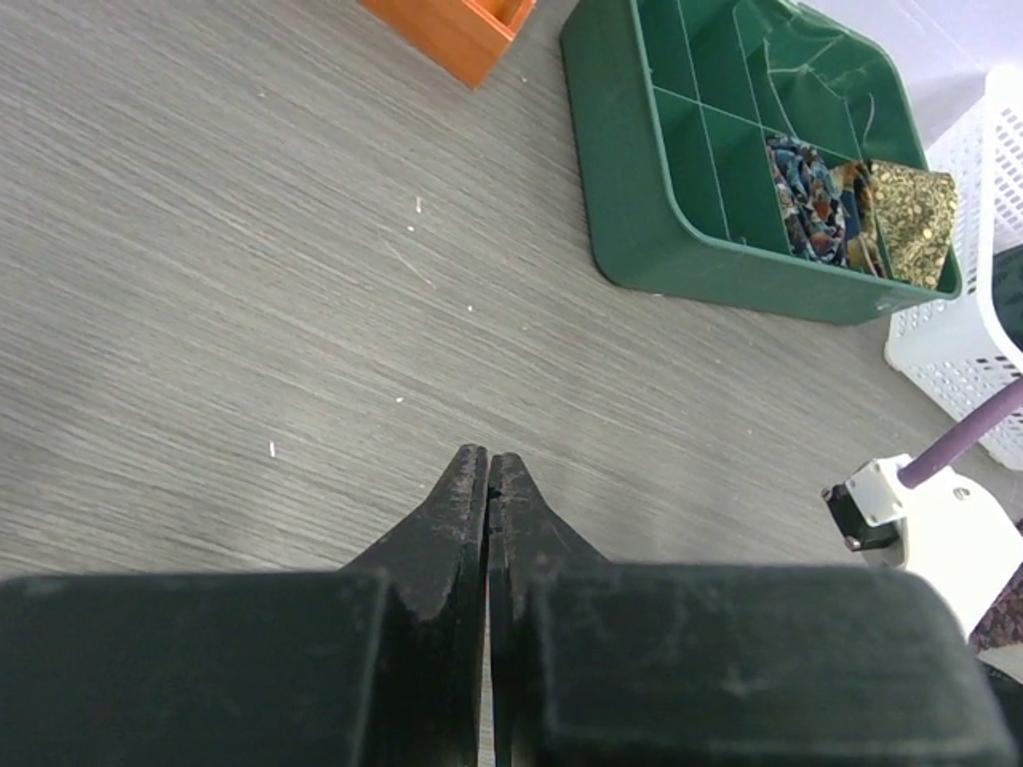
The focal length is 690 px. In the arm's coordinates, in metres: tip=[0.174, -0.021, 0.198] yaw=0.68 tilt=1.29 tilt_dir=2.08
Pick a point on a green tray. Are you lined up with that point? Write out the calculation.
Green tray: pixel (683, 230)
Spot straight below the gripper: (273, 565)
Offset right in the picture: about 0.182 m
Offset up in the picture: about 0.182 m
Picture right, in the arm's axes = (cos(yaw), sin(yaw)) = (cos(0.68), sin(0.68)) = (0.778, 0.629)
Picture up, in the arm's axes = (-sin(yaw), cos(yaw)) = (-0.629, 0.778)
Move = offset right * picture right + offset up * picture up = 0.182 * (0.778, 0.629) + 0.182 * (-0.629, 0.778) = (0.027, 0.256) m
Goal = tip + move = (0.174, -0.021) + (0.027, 0.256) = (0.201, 0.235) m
Length of the move = sqrt(0.027^2 + 0.256^2) = 0.257 m
Lined up (within 0.02 m)? 0.257 >= 0.02, so no
